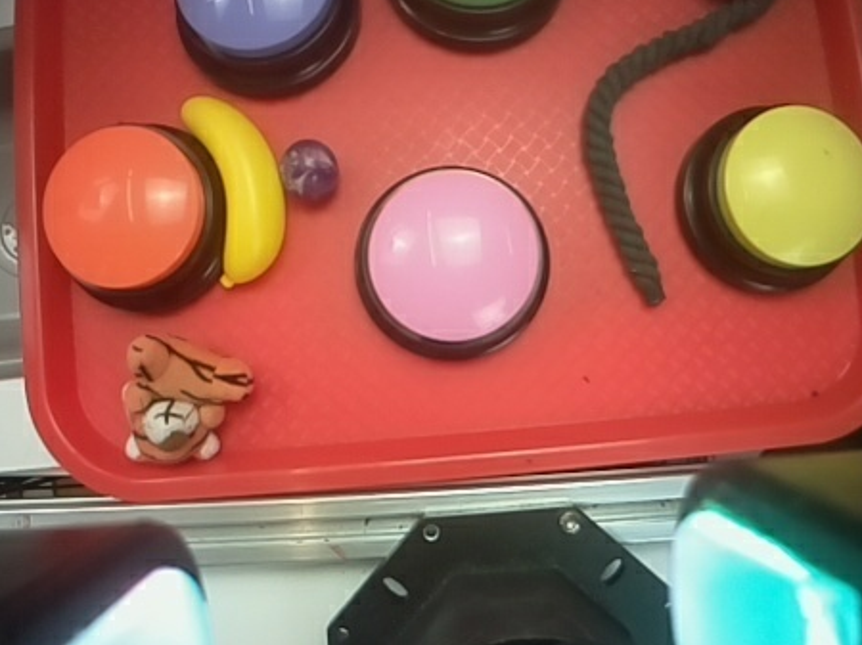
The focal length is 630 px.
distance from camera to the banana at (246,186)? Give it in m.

0.271 m

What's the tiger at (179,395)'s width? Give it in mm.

44 mm

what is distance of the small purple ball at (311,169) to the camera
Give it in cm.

26.8 cm

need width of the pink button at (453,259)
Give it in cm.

8.0 cm

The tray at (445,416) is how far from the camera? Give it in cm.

28.6 cm

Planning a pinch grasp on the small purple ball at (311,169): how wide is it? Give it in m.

0.024 m

